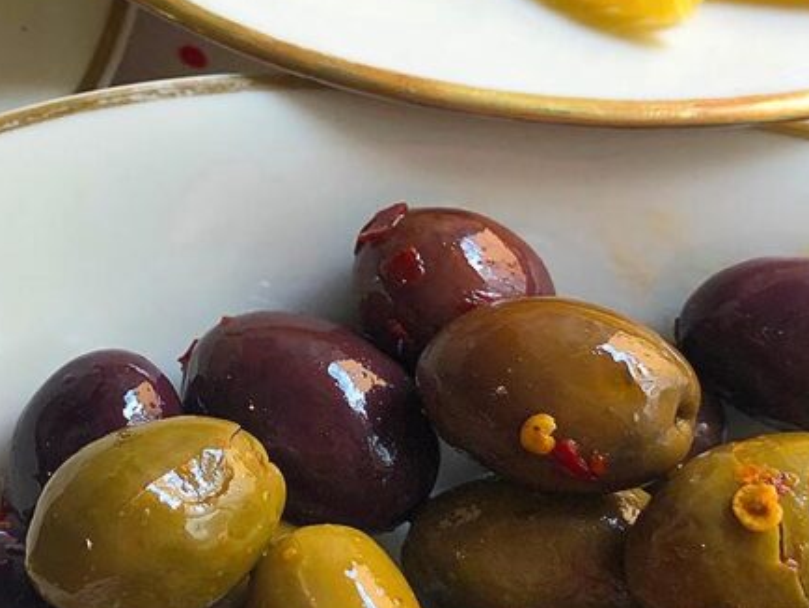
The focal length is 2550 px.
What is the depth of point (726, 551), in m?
0.209
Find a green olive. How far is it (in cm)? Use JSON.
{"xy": [560, 394], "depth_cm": 21.8}
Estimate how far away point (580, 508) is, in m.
0.223
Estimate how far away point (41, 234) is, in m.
0.249
